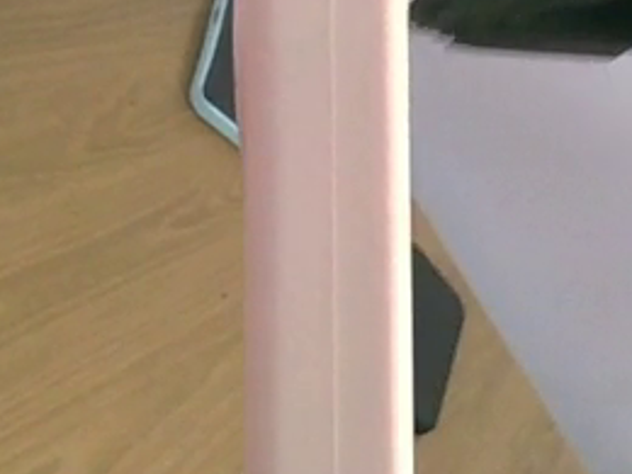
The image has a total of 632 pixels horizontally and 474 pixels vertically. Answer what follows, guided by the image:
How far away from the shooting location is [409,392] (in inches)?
2.65

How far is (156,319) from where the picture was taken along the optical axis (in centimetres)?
48.8

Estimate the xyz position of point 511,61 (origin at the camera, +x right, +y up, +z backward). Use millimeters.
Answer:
(160, 143, -776)

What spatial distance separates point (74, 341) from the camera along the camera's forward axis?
1.440 ft

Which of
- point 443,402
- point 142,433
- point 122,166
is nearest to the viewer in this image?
point 142,433

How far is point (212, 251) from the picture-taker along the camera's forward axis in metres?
0.55

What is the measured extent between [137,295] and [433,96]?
15.98 inches

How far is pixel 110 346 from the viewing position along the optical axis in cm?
45.4

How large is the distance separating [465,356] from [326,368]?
0.67 m

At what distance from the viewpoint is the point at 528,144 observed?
2.585 feet

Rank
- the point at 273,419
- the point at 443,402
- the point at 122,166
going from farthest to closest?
the point at 443,402
the point at 122,166
the point at 273,419

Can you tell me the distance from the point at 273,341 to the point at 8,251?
395mm

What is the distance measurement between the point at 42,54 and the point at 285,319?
0.49 m

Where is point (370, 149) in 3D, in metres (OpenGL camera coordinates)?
(0.004, 0.006, -0.067)

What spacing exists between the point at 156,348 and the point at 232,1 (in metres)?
0.30

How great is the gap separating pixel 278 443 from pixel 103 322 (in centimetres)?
40.8

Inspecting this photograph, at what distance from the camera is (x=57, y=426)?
40.9cm

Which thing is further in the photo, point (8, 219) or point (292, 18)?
point (8, 219)

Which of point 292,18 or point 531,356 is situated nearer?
point 292,18

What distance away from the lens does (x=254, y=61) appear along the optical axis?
0.226ft

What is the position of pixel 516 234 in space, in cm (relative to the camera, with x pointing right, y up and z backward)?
(17.1, 0.2, -81.4)

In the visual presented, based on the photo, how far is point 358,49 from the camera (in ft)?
0.22

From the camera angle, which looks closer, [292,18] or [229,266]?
[292,18]
